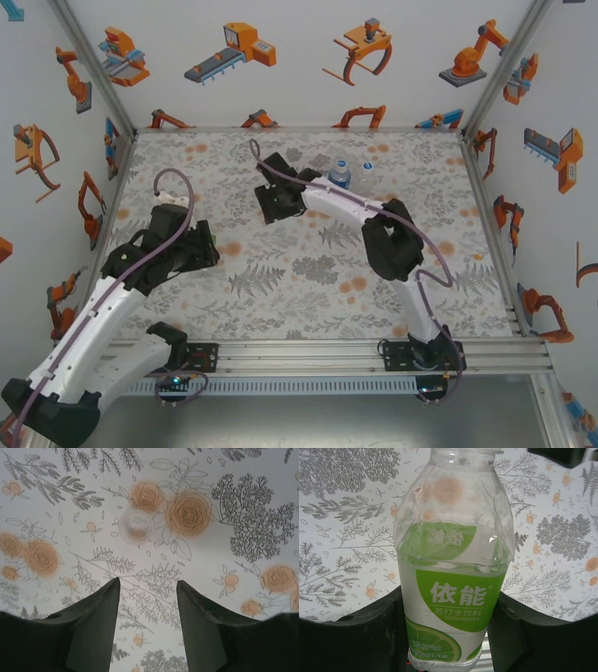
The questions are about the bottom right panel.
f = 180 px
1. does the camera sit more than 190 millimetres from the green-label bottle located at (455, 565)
no
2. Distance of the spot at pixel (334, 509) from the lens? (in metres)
0.255 metres
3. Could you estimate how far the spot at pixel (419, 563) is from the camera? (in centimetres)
9.0 centimetres
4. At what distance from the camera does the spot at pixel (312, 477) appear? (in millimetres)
242 millimetres
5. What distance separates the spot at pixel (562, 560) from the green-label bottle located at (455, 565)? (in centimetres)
34.9 centimetres
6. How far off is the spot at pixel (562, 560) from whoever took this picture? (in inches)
14.0 inches
